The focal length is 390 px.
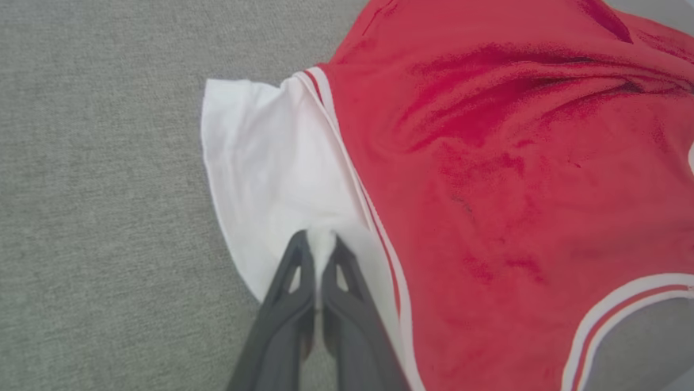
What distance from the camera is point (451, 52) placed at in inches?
8.90

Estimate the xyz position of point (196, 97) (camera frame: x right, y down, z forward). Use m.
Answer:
(-0.075, -0.049, 0.191)

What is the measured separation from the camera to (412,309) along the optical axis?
17.1cm

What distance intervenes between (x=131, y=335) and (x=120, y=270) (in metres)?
0.026

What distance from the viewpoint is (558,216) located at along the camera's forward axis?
0.220 meters

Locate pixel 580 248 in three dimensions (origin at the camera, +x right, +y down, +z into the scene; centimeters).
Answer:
(13.0, 3.0, 21.6)

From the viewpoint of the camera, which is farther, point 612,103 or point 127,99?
point 612,103

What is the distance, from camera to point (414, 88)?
0.716ft

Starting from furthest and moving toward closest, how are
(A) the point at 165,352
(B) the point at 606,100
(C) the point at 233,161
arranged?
(B) the point at 606,100 → (C) the point at 233,161 → (A) the point at 165,352

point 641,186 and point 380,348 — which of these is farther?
point 641,186

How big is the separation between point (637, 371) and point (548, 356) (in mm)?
79

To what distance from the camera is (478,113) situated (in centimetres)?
23.0

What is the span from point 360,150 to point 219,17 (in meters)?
0.118

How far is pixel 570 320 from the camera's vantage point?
7.75 inches

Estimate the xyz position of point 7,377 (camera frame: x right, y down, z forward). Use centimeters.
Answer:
(-11.8, 6.3, 12.2)

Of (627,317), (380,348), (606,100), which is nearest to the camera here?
(380,348)

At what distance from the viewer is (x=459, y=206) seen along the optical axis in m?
0.204

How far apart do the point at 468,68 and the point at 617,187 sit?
0.394 feet

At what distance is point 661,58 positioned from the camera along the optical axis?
272 millimetres

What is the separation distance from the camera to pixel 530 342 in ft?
0.596

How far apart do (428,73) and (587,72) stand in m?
0.115

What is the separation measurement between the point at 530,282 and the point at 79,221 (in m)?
0.210

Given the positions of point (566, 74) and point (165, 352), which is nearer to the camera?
point (165, 352)
